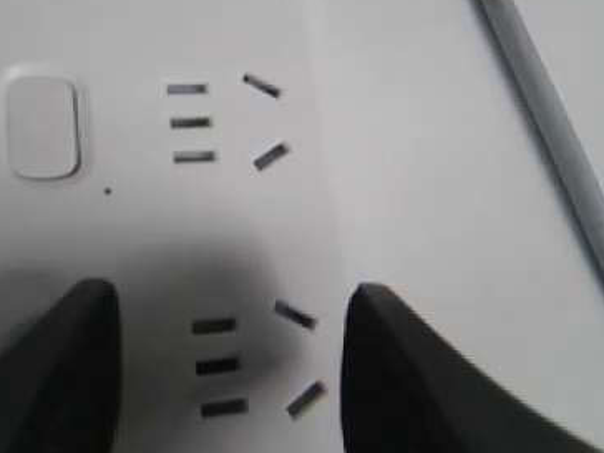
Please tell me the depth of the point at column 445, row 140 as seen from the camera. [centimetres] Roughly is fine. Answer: 19cm
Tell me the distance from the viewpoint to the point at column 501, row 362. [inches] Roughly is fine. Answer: 7in
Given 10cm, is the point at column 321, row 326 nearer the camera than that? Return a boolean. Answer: False
